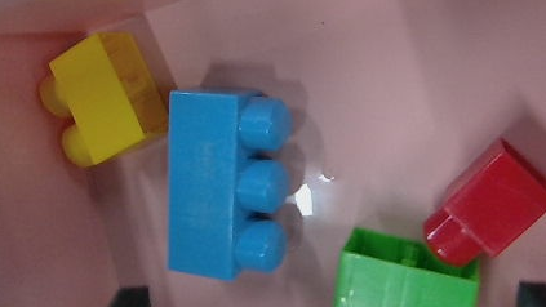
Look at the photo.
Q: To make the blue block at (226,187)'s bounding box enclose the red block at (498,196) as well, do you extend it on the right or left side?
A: right
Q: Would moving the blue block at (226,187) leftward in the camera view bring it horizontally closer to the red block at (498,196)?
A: no
